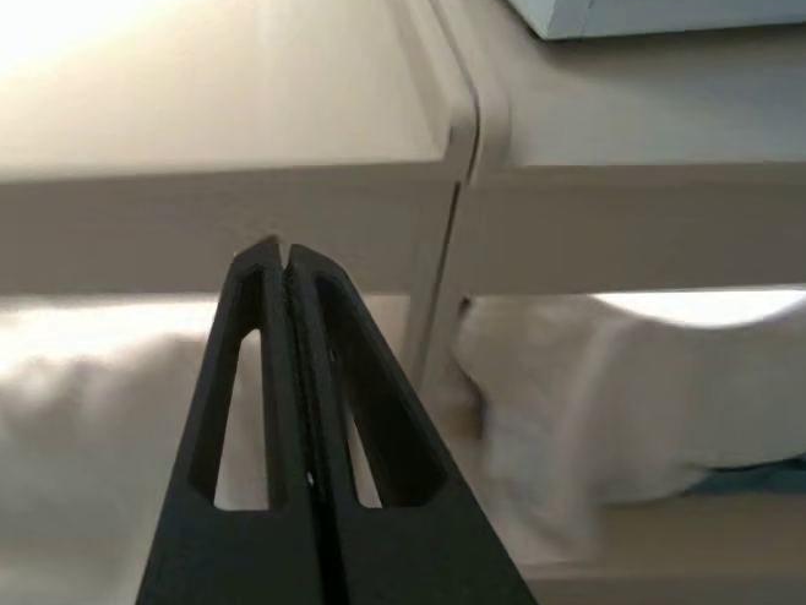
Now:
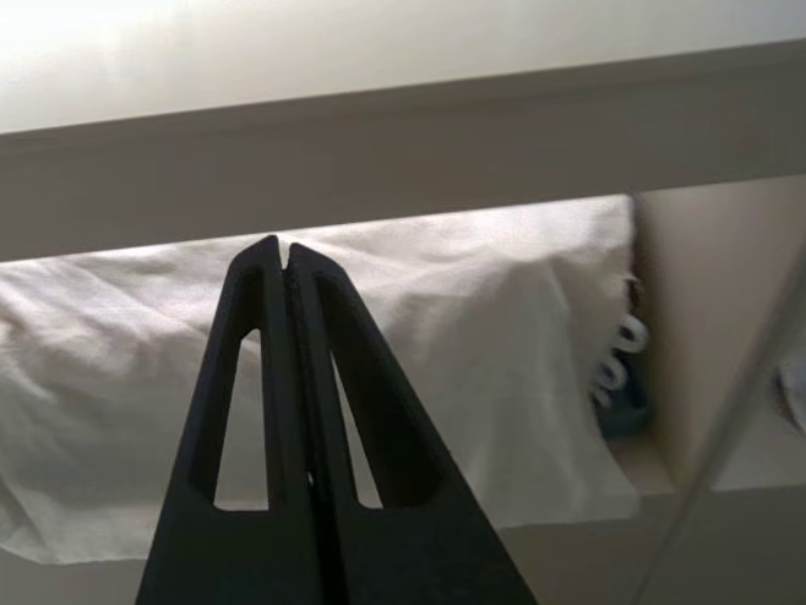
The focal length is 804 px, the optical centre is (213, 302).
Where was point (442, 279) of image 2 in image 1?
[110, 354]
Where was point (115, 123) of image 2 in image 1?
out of view
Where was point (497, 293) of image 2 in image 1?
[166, 368]
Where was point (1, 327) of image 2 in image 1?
out of view
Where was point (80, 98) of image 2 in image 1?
out of view
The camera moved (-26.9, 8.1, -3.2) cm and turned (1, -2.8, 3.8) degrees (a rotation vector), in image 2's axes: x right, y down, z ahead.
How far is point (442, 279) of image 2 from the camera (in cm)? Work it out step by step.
Same point in image 1: (110, 354)
Lens distortion: small
Without the rotation = (110, 354) rotated by (-1, 2.8, -3.8) degrees = (154, 373)
Shift in x = 154 - 442 = -288 px
Pixels from centre = 154 - 213 = -59 px
Depth = (focal length * move right - pixels from centre * move ahead) / shift = (804 * (-26.9) - (-59) * (-3.2)) / (-288) = (-21627.6 - 188.8) / (-288) = -21816.4 / (-288) = 75.8 cm
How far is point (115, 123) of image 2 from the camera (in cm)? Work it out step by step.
Same point in image 1: out of view, so can't triangulate
Depth by eye ~ 47.5 cm
